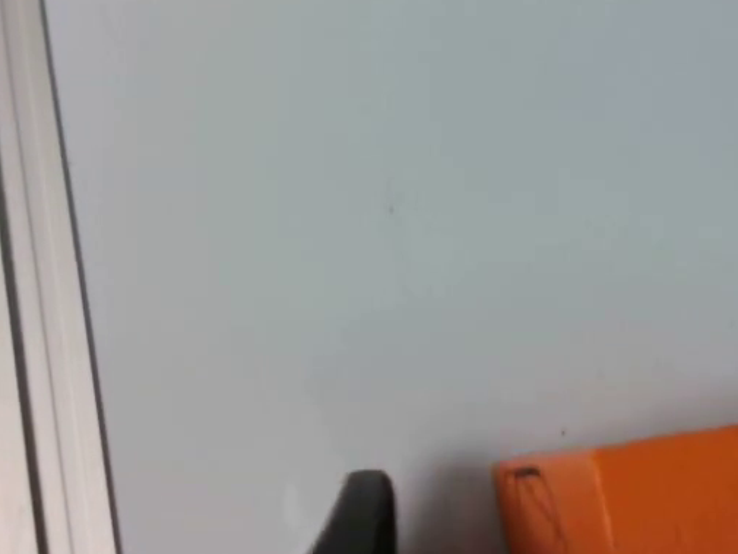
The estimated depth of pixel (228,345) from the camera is 14.7 cm.
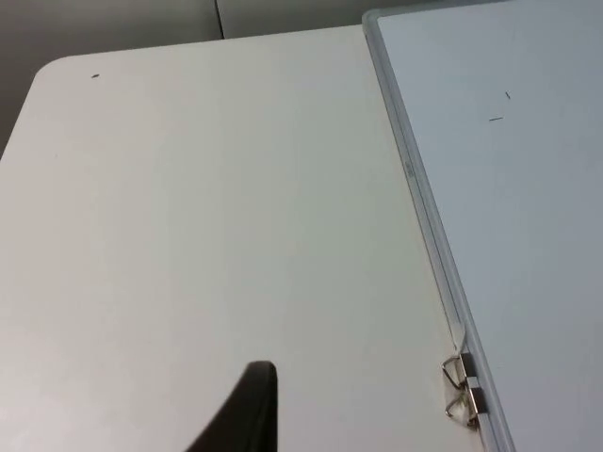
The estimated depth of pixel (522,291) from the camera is 45.1 cm.
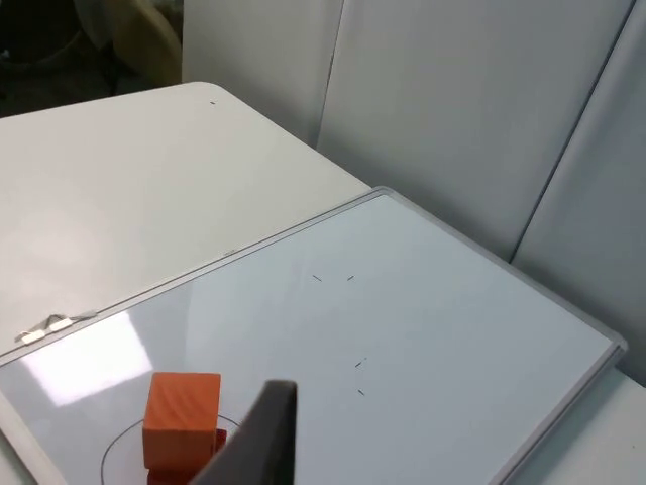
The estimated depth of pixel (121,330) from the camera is 61.2 cm.
